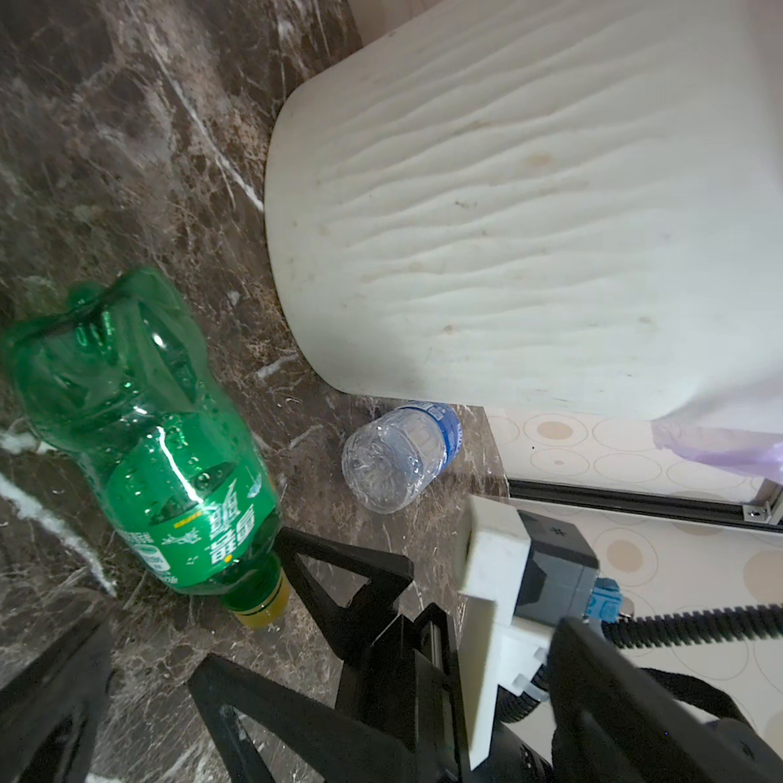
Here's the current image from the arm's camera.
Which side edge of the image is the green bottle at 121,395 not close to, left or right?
right
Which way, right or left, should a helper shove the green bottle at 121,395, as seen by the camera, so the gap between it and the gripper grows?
left
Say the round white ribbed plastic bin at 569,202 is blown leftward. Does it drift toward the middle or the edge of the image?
the middle
